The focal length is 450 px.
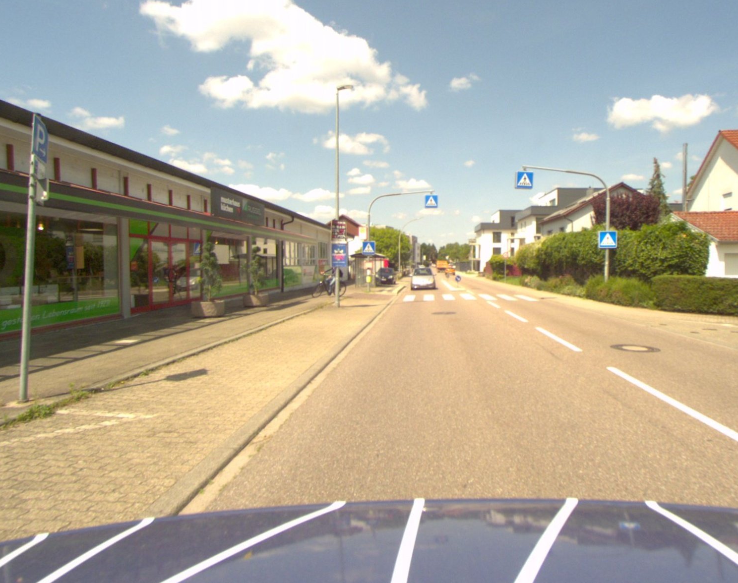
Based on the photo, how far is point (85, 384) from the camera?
6.48 metres

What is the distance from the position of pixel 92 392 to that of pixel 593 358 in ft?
24.7

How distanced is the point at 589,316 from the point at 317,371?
1054 cm

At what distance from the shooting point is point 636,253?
17.2 m

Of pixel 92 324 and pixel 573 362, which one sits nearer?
pixel 573 362

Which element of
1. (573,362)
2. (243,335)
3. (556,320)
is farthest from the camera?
(556,320)

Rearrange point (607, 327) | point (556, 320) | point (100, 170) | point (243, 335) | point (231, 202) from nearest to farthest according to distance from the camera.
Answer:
point (243, 335), point (607, 327), point (100, 170), point (556, 320), point (231, 202)

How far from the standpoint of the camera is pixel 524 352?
27.1 feet

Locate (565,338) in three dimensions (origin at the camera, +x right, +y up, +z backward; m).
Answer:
(4.47, -1.07, -9.76)

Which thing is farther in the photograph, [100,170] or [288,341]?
[100,170]

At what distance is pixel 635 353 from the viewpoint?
794 cm

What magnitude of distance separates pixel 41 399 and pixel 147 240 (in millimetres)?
9075

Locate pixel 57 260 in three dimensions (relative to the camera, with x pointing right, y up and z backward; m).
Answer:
(-10.39, 1.11, -16.68)

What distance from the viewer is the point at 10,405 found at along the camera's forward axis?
220 inches

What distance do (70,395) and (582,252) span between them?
23.2 meters

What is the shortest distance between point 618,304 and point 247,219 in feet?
47.7

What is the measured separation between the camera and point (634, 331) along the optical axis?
11.0 m

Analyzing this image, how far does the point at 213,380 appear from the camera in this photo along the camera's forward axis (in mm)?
6916

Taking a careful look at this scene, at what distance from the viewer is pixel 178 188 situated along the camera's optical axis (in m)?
15.0

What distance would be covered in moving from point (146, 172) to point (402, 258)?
5767cm

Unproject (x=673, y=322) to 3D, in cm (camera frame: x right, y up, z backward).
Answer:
(938, -95, -1287)

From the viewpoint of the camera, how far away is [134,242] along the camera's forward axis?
1357 centimetres

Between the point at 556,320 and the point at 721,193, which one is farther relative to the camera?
the point at 721,193
